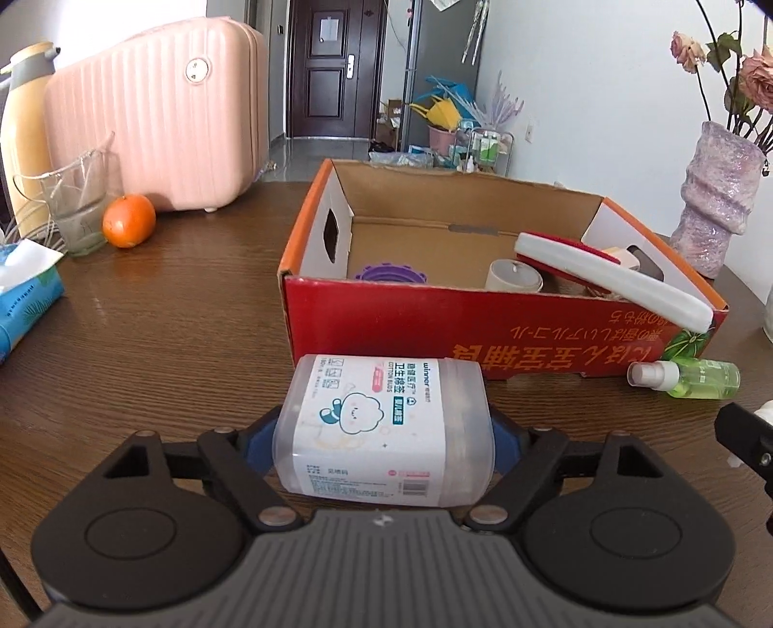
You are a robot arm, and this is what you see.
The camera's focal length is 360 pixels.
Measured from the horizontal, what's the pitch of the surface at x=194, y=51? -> 89 deg
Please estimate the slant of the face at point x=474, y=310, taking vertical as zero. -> 3 deg
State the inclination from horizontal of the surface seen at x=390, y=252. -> 2 deg
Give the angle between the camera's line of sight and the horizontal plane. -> 38 deg
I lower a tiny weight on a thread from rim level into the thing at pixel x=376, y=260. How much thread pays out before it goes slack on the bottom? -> 7.0 centimeters
